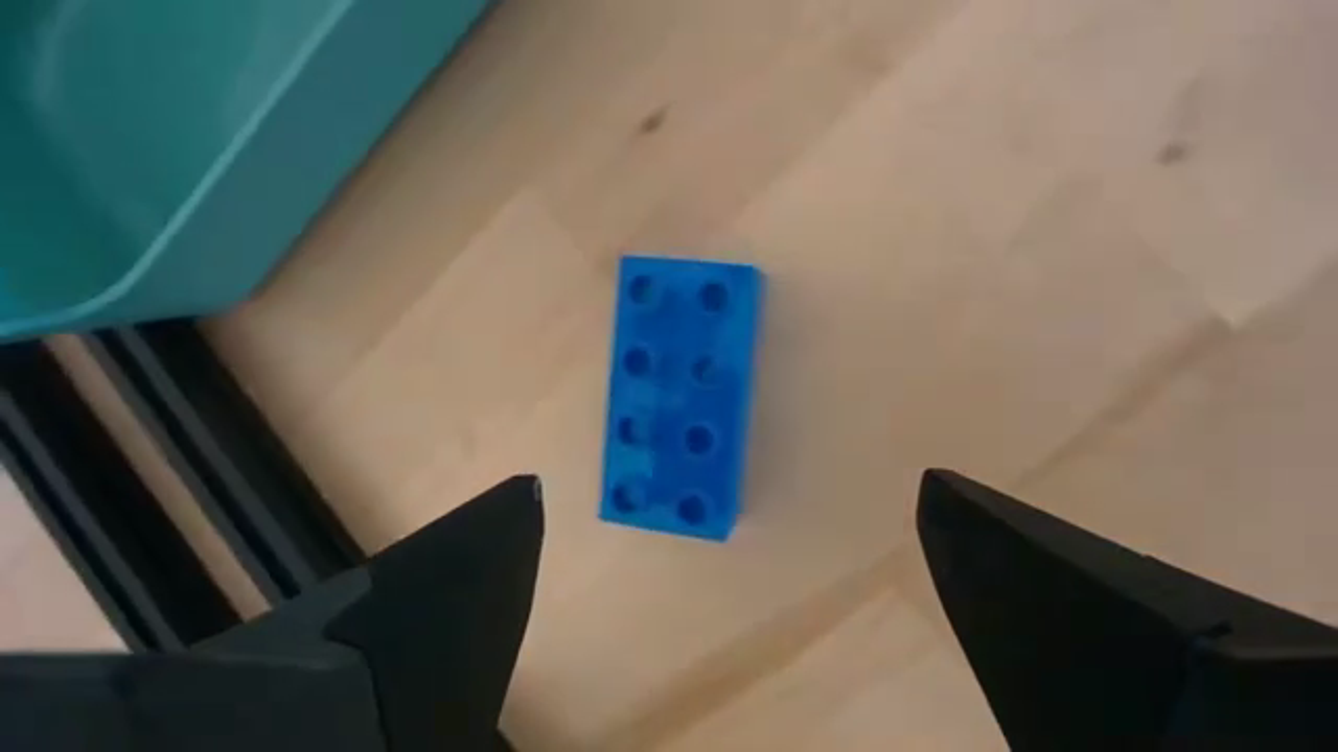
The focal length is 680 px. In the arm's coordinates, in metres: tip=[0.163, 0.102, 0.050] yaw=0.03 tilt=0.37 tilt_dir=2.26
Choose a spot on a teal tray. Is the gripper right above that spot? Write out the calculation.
Teal tray: at (197, 113)
Going straight down, the gripper lands at: (772, 447)
Offset right in the image: about -0.175 m
Offset up in the image: about 0.096 m
Image right, in the arm's axes = (cos(yaw), sin(yaw)) = (cos(0.03), sin(0.03)) = (1.000, 0.030)
Image up, in the arm's axes = (-sin(yaw), cos(yaw)) = (-0.030, 1.000)
Move = offset right * image right + offset up * image up = -0.175 * (1.000, 0.030) + 0.096 * (-0.030, 1.000) = (-0.178, 0.091) m
Goal = tip + move = (0.163, 0.102) + (-0.178, 0.091) = (-0.015, 0.193) m
Distance to move = sqrt((-0.178)^2 + 0.091^2) = 0.200 m
Lined up (within 0.02 m)? 0.200 >= 0.02, so no
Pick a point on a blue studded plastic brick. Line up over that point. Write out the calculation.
Blue studded plastic brick: at (690, 301)
Going straight down, the gripper lands at: (772, 447)
Offset right in the image: about -0.016 m
Offset up in the image: about 0.034 m
Image right, in the arm's axes = (cos(yaw), sin(yaw)) = (cos(0.03), sin(0.03)) = (1.000, 0.030)
Image up, in the arm's axes = (-sin(yaw), cos(yaw)) = (-0.030, 1.000)
Move = offset right * image right + offset up * image up = -0.016 * (1.000, 0.030) + 0.034 * (-0.030, 1.000) = (-0.017, 0.034) m
Goal = tip + move = (0.163, 0.102) + (-0.017, 0.034) = (0.146, 0.136) m
Distance to move = sqrt((-0.017)^2 + 0.034^2) = 0.038 m
Lined up already (within 0.02 m)? 0.038 >= 0.02, so no
